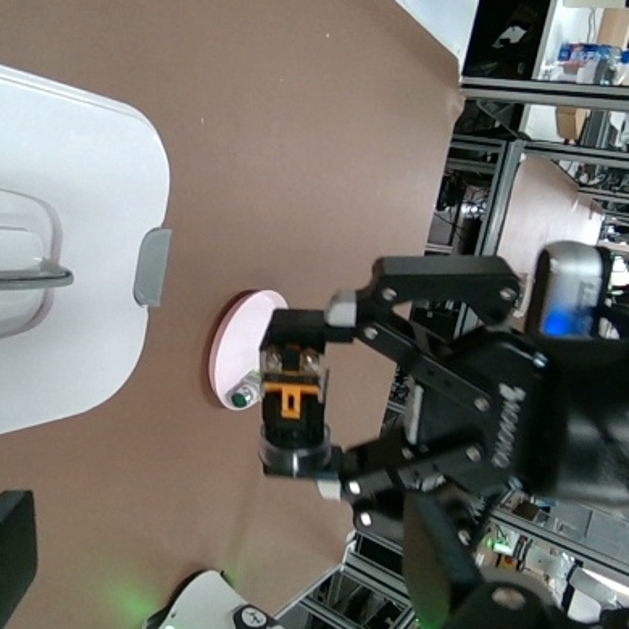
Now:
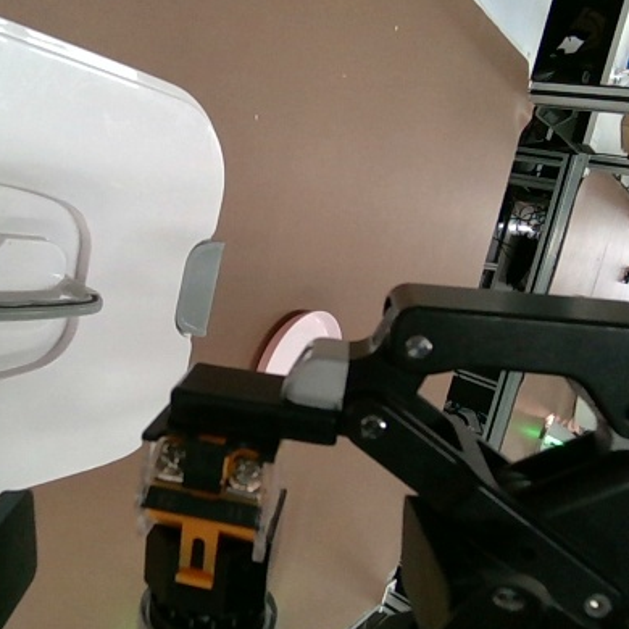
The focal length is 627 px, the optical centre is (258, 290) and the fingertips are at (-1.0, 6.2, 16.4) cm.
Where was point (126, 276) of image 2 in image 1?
[91, 257]
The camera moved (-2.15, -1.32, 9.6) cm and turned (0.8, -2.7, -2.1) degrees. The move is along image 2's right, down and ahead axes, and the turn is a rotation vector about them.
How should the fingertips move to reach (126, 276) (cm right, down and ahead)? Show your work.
In image 1: (91, 257)
Lens distortion: small, but there's too little parallax to triangulate reliably
Estimated depth ≈ 36.4 cm
Right of the camera = (x − centre x) × depth / focal length = (126 − 258) × 36.4 / 627 = -7.7 cm
Down from the camera = (y − centre y) × depth / focal length = (276 − 290) × 36.4 / 627 = -0.8 cm
Offset = (right, down, depth) − fingertips = (-7.7, -0.8, 36.4) − (-1.0, 6.2, 16.4) = (-6.7, -7.0, 20.0) cm
Between the fingers? no
